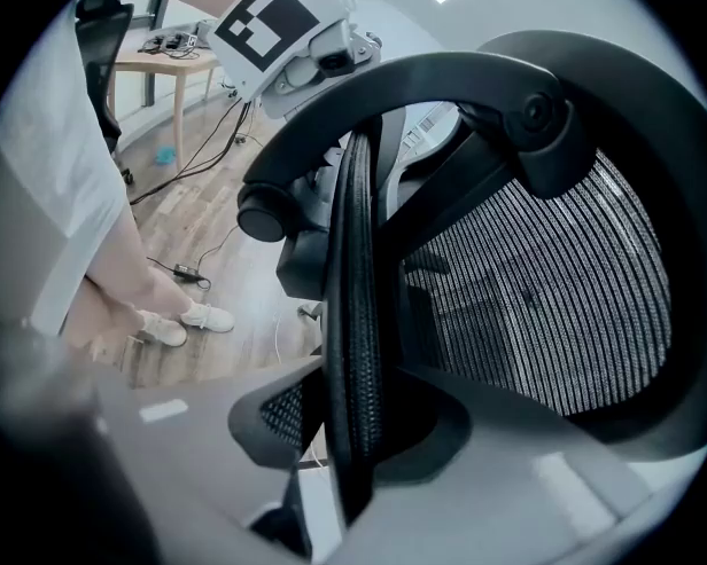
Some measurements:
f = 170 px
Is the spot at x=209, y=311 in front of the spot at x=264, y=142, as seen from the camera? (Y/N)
Y
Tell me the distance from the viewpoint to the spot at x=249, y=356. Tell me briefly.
Roughly 75.6 cm from the viewpoint.
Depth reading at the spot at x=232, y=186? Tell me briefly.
Around 98.6 cm.
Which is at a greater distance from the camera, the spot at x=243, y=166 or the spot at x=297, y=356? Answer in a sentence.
I think the spot at x=243, y=166.
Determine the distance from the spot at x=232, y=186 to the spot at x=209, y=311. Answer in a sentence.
It's about 90.2 cm.
